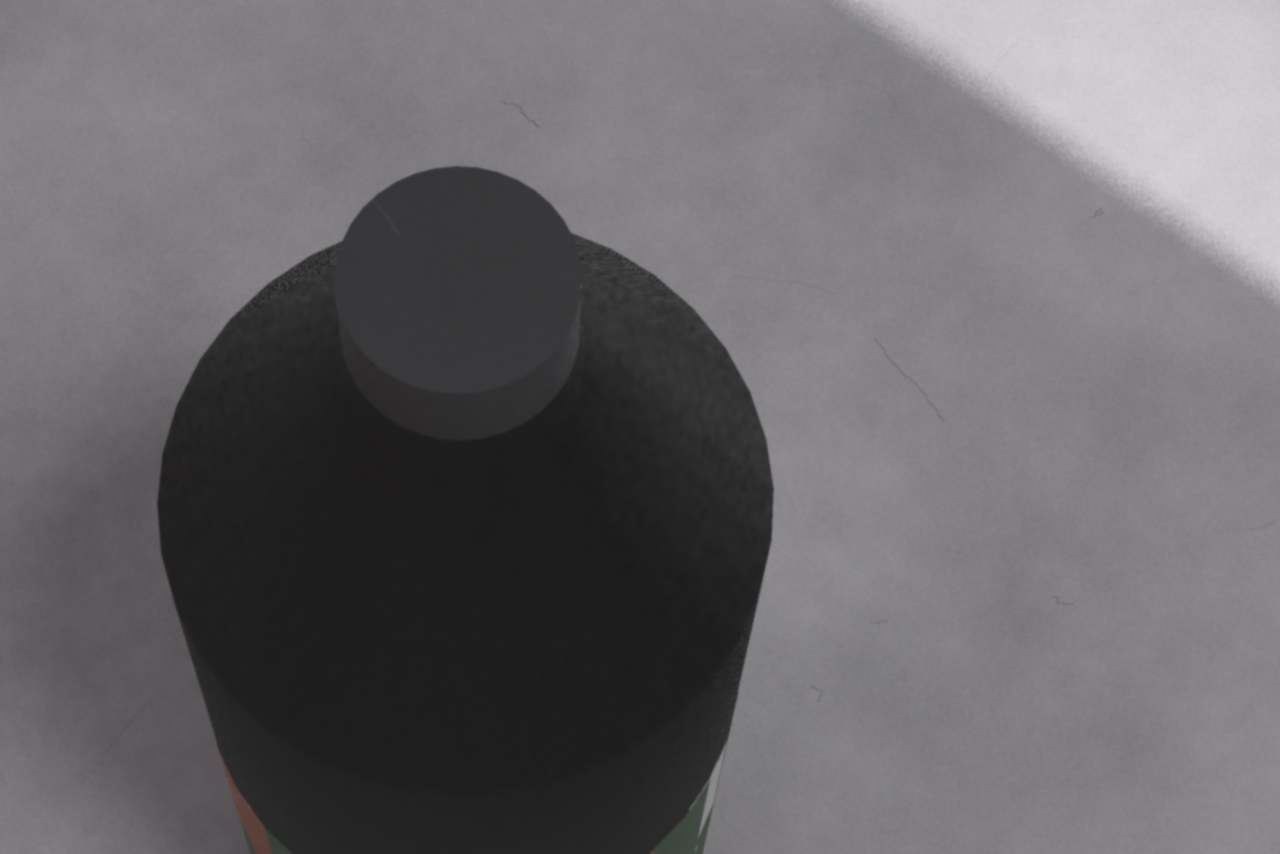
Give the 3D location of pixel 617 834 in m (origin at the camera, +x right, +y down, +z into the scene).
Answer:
(-0.003, 0.062, 0.513)

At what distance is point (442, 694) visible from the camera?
45.3 centimetres

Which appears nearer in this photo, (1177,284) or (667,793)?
(667,793)

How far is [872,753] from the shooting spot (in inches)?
27.99

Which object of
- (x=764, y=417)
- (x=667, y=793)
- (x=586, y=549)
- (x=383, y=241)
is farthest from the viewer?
(x=764, y=417)

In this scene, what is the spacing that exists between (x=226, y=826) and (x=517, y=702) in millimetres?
259

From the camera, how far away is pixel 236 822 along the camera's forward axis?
0.701 metres

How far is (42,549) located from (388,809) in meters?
0.260

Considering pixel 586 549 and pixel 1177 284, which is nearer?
pixel 586 549

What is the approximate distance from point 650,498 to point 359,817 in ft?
0.243

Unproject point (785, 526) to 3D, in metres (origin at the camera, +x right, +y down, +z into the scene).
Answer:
(0.031, 0.021, 0.728)

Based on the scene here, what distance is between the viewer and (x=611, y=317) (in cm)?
44.8

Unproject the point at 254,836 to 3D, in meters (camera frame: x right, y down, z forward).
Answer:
(-0.065, 0.069, 0.568)

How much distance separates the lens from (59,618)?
715 mm

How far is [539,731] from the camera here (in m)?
0.460

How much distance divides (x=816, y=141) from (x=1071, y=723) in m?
0.145

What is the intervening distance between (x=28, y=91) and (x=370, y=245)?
0.369 m

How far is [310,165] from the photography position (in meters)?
0.755

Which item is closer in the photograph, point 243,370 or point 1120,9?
point 243,370

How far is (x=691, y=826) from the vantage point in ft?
1.849

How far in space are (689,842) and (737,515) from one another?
0.394ft

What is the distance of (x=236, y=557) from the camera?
45.8 cm

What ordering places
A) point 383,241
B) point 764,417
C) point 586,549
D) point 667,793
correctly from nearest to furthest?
point 383,241, point 586,549, point 667,793, point 764,417
